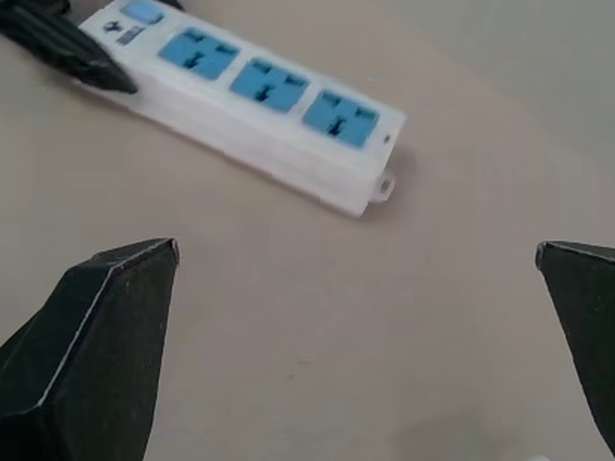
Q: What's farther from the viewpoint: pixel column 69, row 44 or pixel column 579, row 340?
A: pixel column 69, row 44
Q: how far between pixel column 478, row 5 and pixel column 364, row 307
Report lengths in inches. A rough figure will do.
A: 11
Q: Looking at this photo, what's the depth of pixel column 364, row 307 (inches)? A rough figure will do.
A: 11
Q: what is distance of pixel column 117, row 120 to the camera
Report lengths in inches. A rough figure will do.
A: 12
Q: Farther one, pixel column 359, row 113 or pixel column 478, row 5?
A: pixel column 478, row 5
